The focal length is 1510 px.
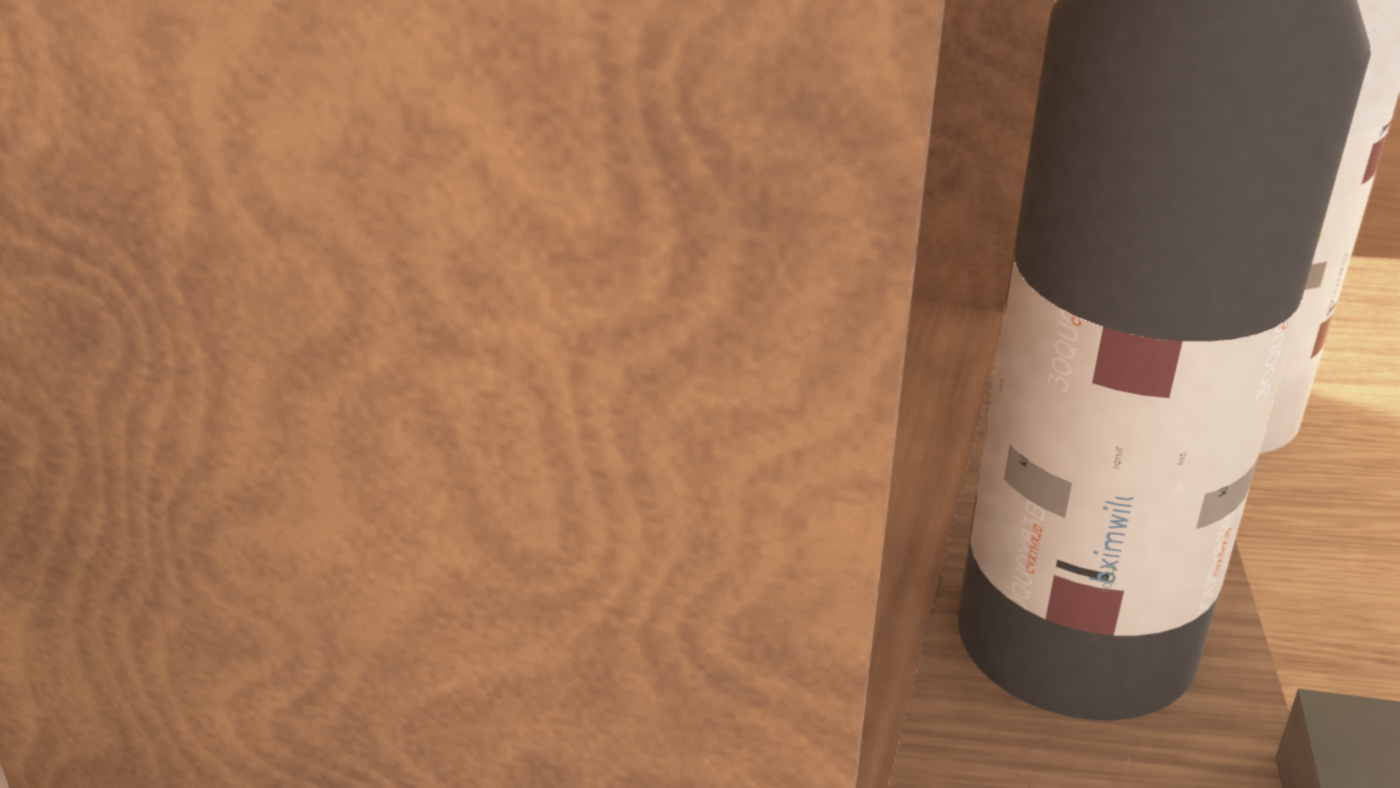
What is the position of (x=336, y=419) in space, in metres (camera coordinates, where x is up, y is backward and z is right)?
(-0.006, -0.338, -0.081)

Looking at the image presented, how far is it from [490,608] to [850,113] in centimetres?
15.6

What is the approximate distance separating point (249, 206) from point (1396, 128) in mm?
778

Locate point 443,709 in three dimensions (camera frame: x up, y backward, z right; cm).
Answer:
(-8.0, -38.1, -6.5)

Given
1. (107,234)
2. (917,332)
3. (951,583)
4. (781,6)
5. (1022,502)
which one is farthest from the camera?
(917,332)

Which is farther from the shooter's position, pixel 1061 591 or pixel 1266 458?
pixel 1266 458

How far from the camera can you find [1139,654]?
1.665 feet

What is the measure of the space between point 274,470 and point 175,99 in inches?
3.60

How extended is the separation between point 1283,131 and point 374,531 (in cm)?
25.7

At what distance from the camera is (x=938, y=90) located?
688mm

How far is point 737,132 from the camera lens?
27.1 cm

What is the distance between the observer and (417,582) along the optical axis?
14.13 inches

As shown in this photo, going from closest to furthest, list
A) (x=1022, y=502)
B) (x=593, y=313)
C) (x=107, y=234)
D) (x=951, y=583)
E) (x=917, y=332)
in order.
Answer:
1. (x=593, y=313)
2. (x=107, y=234)
3. (x=1022, y=502)
4. (x=951, y=583)
5. (x=917, y=332)

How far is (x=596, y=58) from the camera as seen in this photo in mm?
271

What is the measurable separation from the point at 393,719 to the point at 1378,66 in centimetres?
42.4

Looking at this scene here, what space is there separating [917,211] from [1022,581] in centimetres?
26.6

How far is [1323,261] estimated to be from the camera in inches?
23.82

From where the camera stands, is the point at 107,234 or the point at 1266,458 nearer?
the point at 107,234

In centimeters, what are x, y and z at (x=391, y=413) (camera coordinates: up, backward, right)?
(-0.4, -33.2, -6.8)

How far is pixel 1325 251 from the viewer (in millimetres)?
602

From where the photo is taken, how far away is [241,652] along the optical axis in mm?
392

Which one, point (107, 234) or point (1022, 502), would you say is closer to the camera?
point (107, 234)

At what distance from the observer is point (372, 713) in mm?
390
